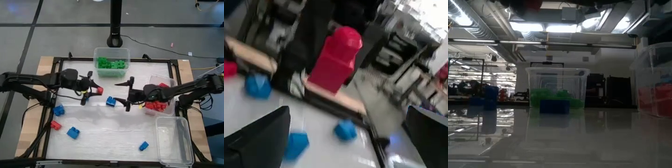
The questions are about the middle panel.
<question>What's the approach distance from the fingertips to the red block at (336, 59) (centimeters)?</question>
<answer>4.6 cm</answer>
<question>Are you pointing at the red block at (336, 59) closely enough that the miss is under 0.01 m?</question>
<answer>no</answer>
